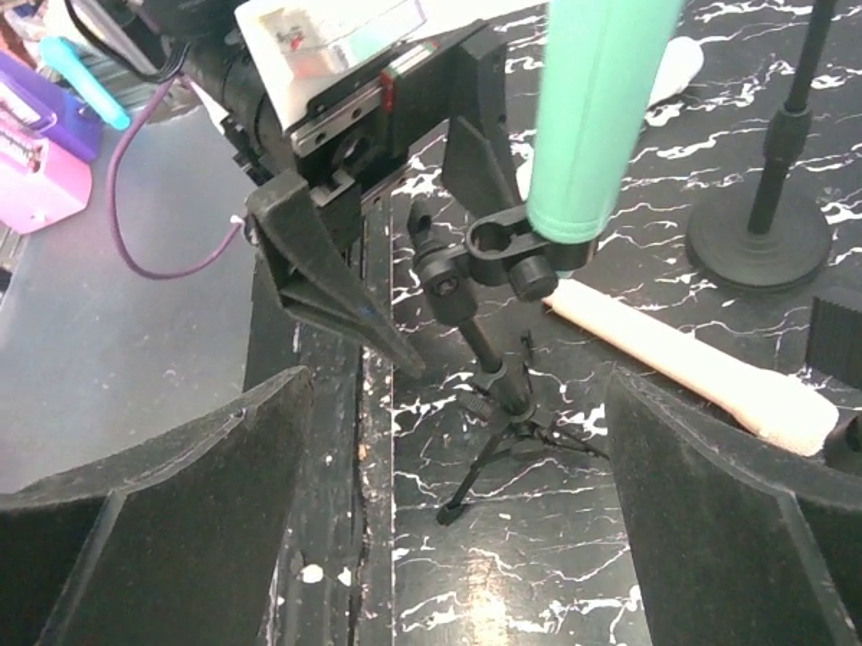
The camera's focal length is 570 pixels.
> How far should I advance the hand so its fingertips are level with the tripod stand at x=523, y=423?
9.6 cm
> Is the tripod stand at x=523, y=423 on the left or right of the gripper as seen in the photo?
right
